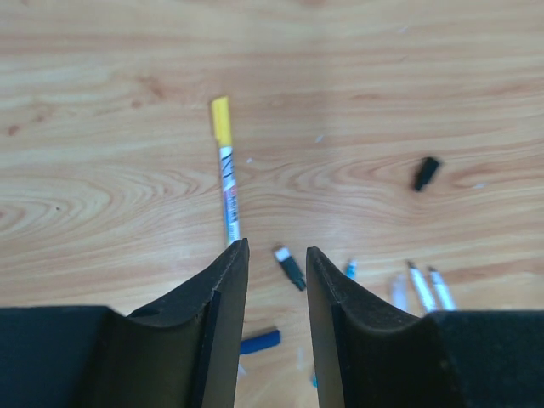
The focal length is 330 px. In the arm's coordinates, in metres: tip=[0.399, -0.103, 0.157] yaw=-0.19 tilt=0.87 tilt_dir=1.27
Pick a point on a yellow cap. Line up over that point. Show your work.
Yellow cap: pixel (219, 105)
Where the gripper would land: (255, 225)
Error right in the picture ≈ -0.032 m
Error up in the picture ≈ 0.099 m
Picture right, in the arm's axes = (cos(yaw), sin(yaw)) = (cos(-0.19), sin(-0.19)) = (0.982, -0.189)
Picture up, in the arm's axes = (-sin(yaw), cos(yaw)) = (0.189, 0.982)
Move = error right × picture right + error up × picture up = -0.032 × (0.982, -0.189) + 0.099 × (0.189, 0.982) = (-0.013, 0.103) m
Goal = tip + move = (0.399, -0.103) + (-0.013, 0.103) = (0.386, 0.000) m
Distance to move = √((-0.013)² + 0.103²) = 0.104 m
Lined up to begin with (within 0.02 m)? 0.104 ≥ 0.02, so no
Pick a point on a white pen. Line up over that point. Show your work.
White pen: pixel (440, 288)
Where the gripper would land: (255, 225)
Error right in the picture ≈ 0.176 m
Error up in the picture ≈ -0.057 m
Picture right, in the arm's axes = (cos(yaw), sin(yaw)) = (cos(-0.19), sin(-0.19)) = (0.982, -0.189)
Picture up, in the arm's axes = (-sin(yaw), cos(yaw)) = (0.189, 0.982)
Move = error right × picture right + error up × picture up = 0.176 × (0.982, -0.189) + (-0.057) × (0.189, 0.982) = (0.162, -0.089) m
Goal = tip + move = (0.399, -0.103) + (0.162, -0.089) = (0.561, -0.192) m
Distance to move = √(0.162² + (-0.089)²) = 0.185 m
Lined up to begin with (within 0.02 m)? 0.185 ≥ 0.02, so no
